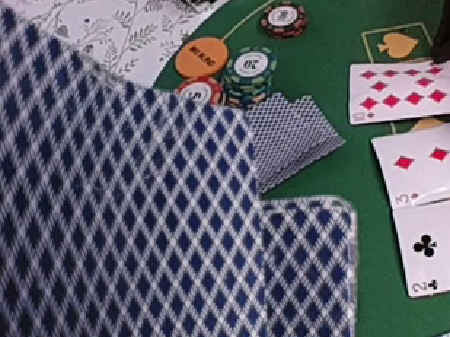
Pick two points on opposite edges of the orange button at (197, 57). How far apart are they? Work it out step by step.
Physical size ≈ 4.9 cm
Edge pixels: (174, 61), (228, 53)
Size in the image = √((228 - 174)² + (61 - 53)²) = 55 px
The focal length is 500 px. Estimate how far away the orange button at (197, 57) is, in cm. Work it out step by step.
Distance = focal length · physical size / size in the image = 500 · 4.9 / 55 = 44.5 cm
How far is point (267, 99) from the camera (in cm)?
38.1
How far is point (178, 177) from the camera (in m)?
0.07
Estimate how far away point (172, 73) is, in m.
0.44
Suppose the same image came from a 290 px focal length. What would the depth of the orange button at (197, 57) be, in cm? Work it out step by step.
Distance = focal length · physical size / size in the image = 290 · 4.9 / 55 = 25.8 cm
